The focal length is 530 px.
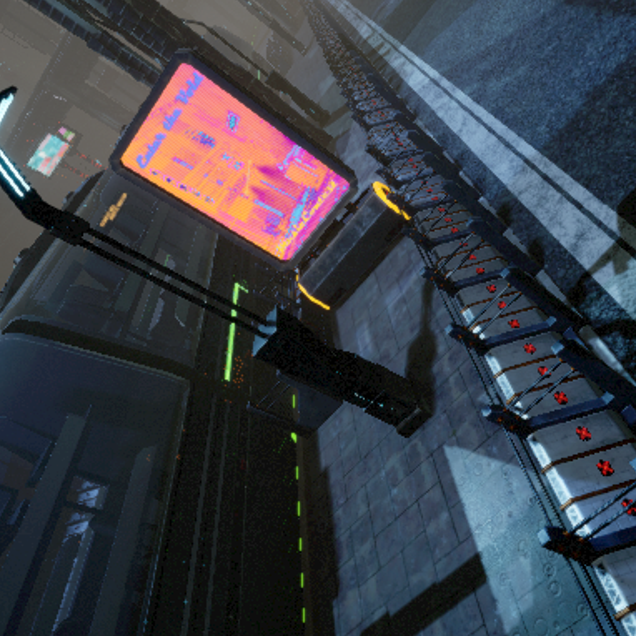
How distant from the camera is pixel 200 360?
9669 millimetres

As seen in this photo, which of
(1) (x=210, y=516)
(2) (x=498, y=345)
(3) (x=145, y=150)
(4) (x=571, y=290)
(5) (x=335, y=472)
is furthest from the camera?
(3) (x=145, y=150)

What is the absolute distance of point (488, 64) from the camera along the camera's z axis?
10647 mm

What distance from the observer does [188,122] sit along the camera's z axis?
63.8 feet

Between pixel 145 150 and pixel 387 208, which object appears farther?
pixel 145 150

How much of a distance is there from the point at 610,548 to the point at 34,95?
4758 cm

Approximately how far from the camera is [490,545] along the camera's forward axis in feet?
17.7

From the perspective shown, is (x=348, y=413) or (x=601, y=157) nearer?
(x=601, y=157)

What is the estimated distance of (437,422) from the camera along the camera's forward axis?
22.7ft

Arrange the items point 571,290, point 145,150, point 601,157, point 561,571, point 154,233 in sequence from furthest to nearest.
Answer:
1. point 145,150
2. point 154,233
3. point 601,157
4. point 571,290
5. point 561,571

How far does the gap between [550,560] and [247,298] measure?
340 inches

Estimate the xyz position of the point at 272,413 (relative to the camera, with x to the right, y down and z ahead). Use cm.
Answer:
(-70, 159, 921)

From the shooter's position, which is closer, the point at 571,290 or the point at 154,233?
the point at 571,290

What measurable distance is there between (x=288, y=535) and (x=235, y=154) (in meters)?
13.7

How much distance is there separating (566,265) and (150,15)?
558 inches

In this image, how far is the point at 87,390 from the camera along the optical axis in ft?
29.1

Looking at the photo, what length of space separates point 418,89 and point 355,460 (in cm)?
983

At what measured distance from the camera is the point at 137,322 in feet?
66.3

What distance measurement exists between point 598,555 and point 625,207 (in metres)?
4.06

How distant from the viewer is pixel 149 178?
9965 mm

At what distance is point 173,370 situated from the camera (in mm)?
9340

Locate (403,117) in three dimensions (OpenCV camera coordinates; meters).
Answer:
(1.69, -3.88, 9.99)

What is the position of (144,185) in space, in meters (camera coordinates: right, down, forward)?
(-2.91, -2.29, 9.60)
